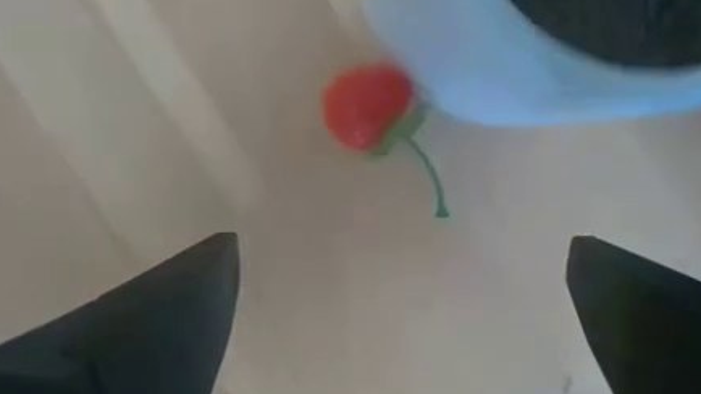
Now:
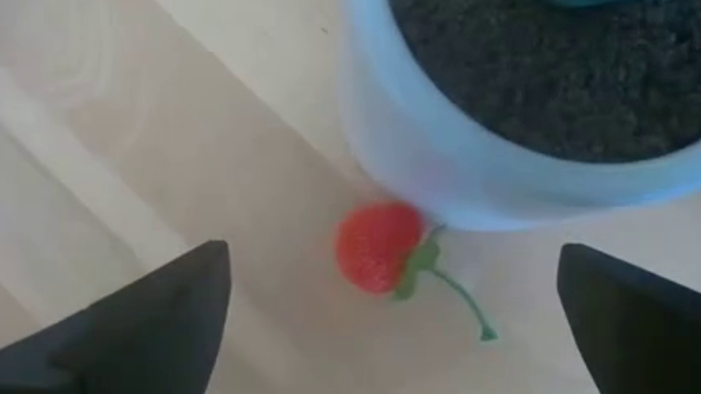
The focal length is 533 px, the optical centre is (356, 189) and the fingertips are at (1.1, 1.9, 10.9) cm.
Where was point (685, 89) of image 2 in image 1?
[698, 20]
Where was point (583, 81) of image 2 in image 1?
out of view
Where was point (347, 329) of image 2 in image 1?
[317, 175]
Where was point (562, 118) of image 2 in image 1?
[581, 11]
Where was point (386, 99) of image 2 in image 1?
out of view
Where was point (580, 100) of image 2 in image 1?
[602, 0]
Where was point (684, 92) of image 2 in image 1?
[695, 23]
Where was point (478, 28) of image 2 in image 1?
out of view
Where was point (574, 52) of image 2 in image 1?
out of view
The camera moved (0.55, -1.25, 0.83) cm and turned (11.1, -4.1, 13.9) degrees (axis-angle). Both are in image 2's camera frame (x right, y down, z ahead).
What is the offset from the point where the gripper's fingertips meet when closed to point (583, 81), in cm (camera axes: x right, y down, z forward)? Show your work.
Match in image 1: out of view, so can't triangulate
Estimated depth ≈ 9.8 cm
Right of the camera = (x − centre x) × depth / focal length = (583 − 356) × 9.8 / 533 = 4.2 cm
Down from the camera = (y − centre y) × depth / focal length = (81 − 189) × 9.8 / 533 = -2.0 cm
From the fingertips = (right, down, depth) − fingertips = (4.2, -2.0, 9.8) − (1.1, 1.9, 10.9) = (3.1, -3.9, -1.1) cm
Between the fingers? no
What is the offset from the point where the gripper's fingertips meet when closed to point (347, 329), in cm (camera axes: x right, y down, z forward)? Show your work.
Match in image 1: (317, 175)
Lens distortion: small
Corrected for the turn = (317, 175) rotated by (-11.1, 4.1, -13.9) degrees = (365, 283)
Parallax in y = 283 − 329 = -46 px
Pixels from centre = 283 − 189 = 94 px
Depth = (focal length × move down − pixels from centre × move ahead) / parallax = (533 × (-1.25) − 94 × 0.83) / (-46) = (-666.25 − 78.02) / (-46) = -744.27 / (-46) = 16.2 cm
Right of the camera = (x − centre x) × depth / focal length = (347 − 356) × 16.2 / 533 = -0.3 cm
Down from the camera = (y − centre y) × depth / focal length = (329 − 189) × 16.2 / 533 = 4.3 cm
From the fingertips = (right, down, depth) − fingertips = (-0.3, 4.3, 16.2) − (1.1, 1.9, 10.9) = (-1.4, 2.4, 5.3) cm
Between the fingers? no
